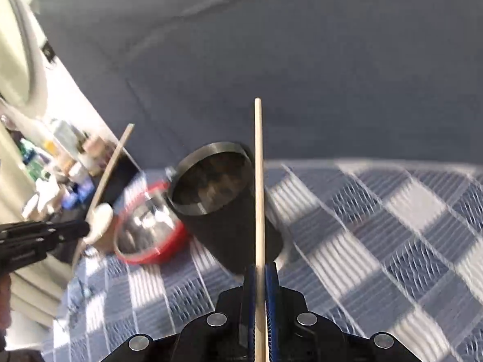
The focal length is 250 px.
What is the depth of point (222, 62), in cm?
33.4
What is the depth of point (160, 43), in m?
0.325
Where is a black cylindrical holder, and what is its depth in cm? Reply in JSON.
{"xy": [211, 196], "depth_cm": 31.5}
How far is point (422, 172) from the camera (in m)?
0.350
